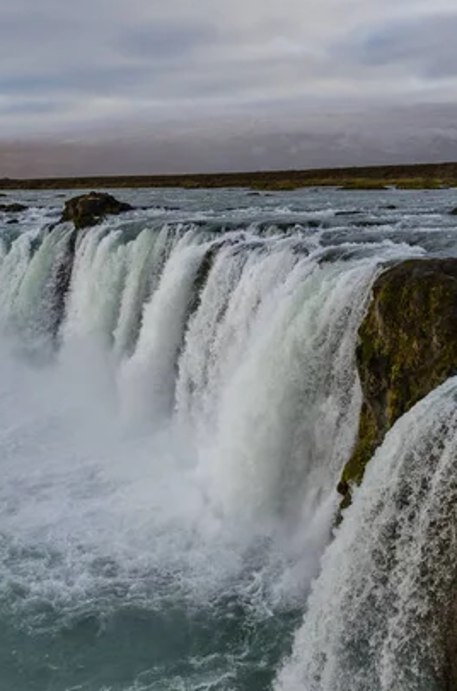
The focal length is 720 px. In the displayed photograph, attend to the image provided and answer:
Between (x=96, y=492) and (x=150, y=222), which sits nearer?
(x=96, y=492)

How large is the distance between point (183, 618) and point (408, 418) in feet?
17.9

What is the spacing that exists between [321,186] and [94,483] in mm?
54262

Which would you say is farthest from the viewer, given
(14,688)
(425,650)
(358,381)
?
(358,381)

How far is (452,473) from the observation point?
347 inches

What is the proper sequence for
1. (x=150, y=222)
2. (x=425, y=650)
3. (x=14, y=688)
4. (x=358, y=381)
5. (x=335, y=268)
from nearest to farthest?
1. (x=425, y=650)
2. (x=14, y=688)
3. (x=358, y=381)
4. (x=335, y=268)
5. (x=150, y=222)

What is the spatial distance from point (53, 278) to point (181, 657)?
19.0 meters

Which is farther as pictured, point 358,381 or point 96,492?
point 96,492

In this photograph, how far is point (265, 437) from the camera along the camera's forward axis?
15491mm

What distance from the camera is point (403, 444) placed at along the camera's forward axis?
31.6ft

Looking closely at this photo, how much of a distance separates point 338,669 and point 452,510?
2.81m

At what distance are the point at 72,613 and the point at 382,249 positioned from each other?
1122cm

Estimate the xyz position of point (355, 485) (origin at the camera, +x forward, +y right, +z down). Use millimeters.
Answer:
(12232, 2161, 2377)

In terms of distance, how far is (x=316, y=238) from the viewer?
2066 centimetres

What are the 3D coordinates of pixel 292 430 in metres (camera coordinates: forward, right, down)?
(15.19, 1.35, 1.80)

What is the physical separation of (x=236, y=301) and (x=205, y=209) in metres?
21.0

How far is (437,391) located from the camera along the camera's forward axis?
10042 mm

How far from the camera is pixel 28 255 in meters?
28.9

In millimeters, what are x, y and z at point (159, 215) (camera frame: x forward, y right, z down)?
(32993, -3153, -5914)

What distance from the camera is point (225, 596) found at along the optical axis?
1275 centimetres

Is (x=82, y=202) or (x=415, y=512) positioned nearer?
(x=415, y=512)

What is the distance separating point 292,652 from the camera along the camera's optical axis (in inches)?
433

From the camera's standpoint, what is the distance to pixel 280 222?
26.5 metres
